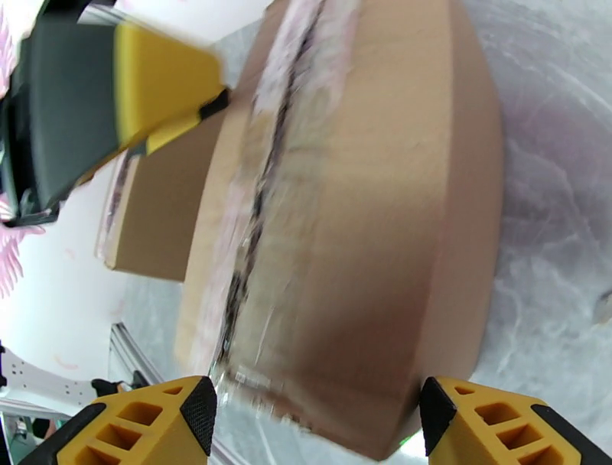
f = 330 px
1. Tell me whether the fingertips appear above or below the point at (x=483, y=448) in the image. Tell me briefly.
In the image, the fingertips are above the point at (x=483, y=448).
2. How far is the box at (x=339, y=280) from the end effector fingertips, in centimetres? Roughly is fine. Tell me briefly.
Looks like 4 cm.
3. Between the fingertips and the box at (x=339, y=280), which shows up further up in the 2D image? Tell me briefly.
In the 2D image, the box at (x=339, y=280) appears further up.
